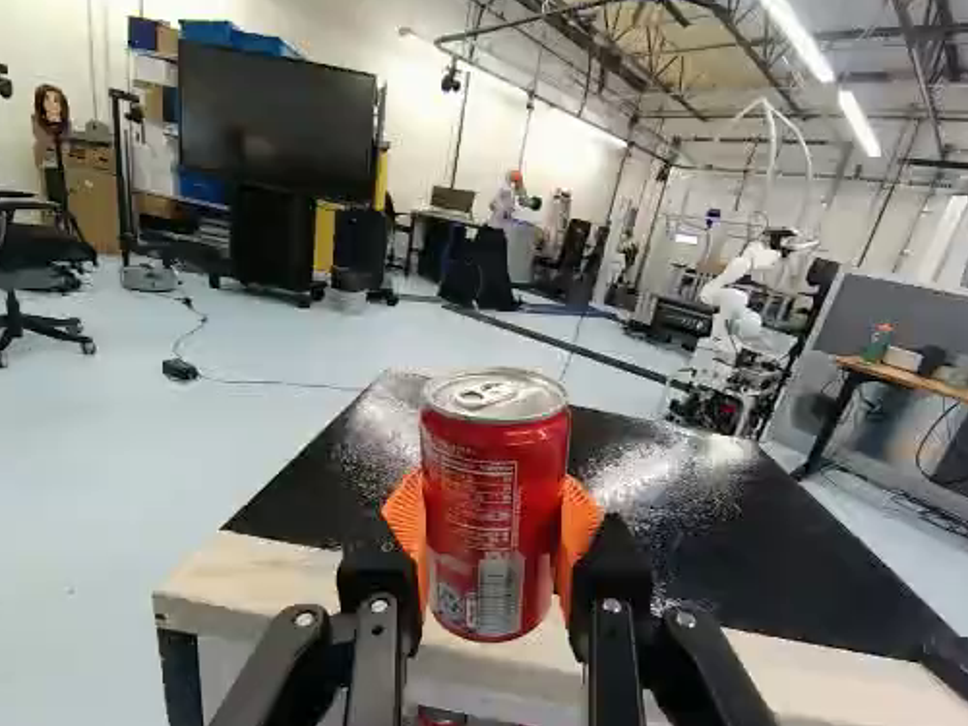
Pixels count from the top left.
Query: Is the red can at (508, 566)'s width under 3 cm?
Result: No
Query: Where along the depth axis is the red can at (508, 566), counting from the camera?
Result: Approx. 180 mm
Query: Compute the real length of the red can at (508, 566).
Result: Approx. 112 mm
